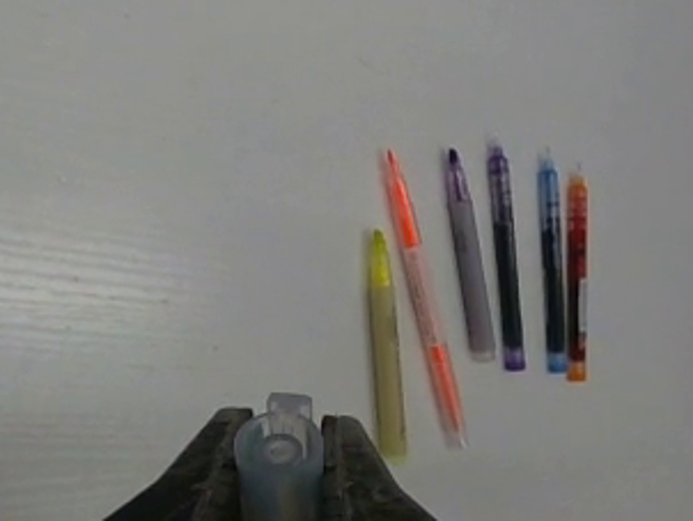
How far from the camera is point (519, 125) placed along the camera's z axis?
1.582 feet

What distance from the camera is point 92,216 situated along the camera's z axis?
1.007 ft

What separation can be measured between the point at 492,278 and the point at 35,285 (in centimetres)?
24.4

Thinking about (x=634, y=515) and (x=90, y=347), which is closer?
(x=90, y=347)

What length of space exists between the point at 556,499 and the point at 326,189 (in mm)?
229

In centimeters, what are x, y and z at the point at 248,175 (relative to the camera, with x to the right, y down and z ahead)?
(-3.9, -3.3, 35.5)

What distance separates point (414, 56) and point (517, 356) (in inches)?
6.27

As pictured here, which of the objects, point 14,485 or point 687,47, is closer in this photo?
point 14,485

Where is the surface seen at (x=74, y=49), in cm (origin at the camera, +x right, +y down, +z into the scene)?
(-9.2, -7.1, 30.7)

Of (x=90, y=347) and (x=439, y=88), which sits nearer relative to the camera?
(x=90, y=347)

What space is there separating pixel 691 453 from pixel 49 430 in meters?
0.460

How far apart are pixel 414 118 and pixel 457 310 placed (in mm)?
95

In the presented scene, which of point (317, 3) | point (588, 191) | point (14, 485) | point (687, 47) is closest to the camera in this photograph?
point (14, 485)

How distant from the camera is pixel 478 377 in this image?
44.6 cm

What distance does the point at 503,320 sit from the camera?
460mm

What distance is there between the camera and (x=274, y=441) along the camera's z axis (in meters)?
0.121

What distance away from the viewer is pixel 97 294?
306 millimetres

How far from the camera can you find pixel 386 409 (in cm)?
39.5

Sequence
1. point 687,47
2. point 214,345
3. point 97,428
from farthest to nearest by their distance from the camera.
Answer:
1. point 687,47
2. point 214,345
3. point 97,428

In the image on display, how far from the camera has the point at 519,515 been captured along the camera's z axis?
1.522ft

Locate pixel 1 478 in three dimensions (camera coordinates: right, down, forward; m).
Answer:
(-0.110, 0.069, 0.277)

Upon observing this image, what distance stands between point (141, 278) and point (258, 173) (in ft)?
0.226

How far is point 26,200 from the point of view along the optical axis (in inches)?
11.45
